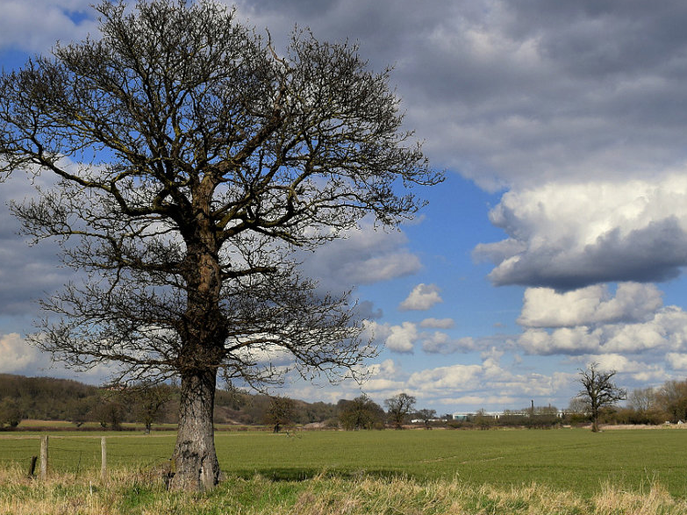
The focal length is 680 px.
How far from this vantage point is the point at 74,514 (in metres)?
11.7

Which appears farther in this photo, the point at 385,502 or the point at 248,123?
the point at 248,123

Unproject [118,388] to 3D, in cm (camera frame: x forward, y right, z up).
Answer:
(1530, -515, -298)

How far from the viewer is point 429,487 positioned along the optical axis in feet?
52.1

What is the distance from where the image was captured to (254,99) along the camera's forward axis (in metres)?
16.1

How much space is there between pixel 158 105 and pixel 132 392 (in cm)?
659

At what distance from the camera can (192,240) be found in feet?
53.8

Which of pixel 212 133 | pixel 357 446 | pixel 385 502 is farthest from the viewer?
pixel 357 446

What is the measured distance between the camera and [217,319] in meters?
15.4

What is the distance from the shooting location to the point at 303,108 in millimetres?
16000

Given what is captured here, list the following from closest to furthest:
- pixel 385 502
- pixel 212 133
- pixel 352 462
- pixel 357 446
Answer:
pixel 385 502 → pixel 212 133 → pixel 352 462 → pixel 357 446

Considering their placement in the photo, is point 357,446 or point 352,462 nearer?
point 352,462

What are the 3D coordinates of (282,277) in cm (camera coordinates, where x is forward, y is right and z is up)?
(1608, -144, -47)

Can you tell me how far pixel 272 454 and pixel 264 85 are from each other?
42607 millimetres

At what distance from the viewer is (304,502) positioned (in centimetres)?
1223

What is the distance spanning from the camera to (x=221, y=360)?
15599 mm

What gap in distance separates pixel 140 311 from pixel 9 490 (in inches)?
190

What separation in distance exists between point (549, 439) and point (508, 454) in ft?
98.1

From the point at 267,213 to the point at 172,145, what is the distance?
2.76 meters

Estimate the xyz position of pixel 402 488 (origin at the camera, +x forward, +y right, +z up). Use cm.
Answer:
(1521, 129, -511)

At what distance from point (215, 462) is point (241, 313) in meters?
3.57

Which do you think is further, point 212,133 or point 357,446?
point 357,446

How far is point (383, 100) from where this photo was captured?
1698cm
